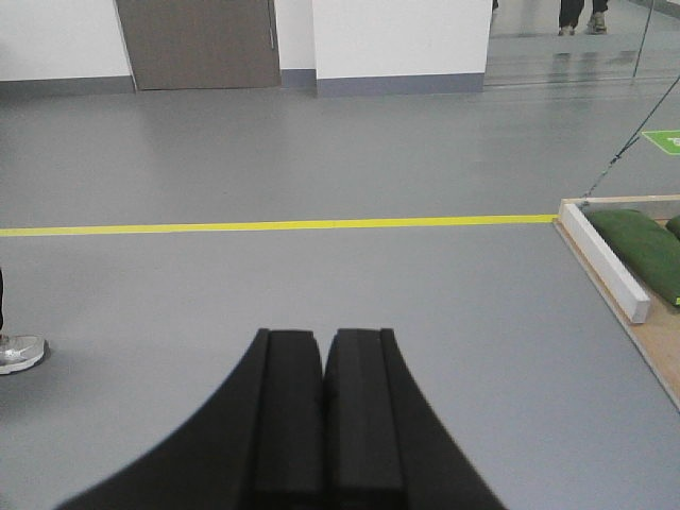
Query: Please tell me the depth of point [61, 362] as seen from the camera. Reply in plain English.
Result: 1.36 m, roughly.
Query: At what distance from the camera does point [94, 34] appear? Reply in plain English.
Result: Depth: 3.18 m.
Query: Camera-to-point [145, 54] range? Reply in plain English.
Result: About 3.25 m from the camera.
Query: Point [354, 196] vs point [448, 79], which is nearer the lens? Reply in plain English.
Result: Should be point [354, 196].
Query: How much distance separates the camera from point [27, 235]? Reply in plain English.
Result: Close to 1.92 m.
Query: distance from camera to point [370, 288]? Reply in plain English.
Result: About 1.55 m.
